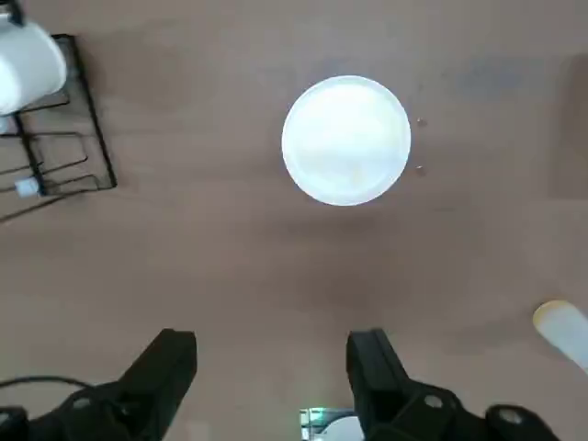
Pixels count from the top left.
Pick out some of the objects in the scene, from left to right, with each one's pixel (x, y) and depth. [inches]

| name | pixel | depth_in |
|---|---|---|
| white cup | [33, 67] | 15.9 |
| black wire rack | [39, 183] | 22.9 |
| white round plate | [346, 140] | 20.5 |

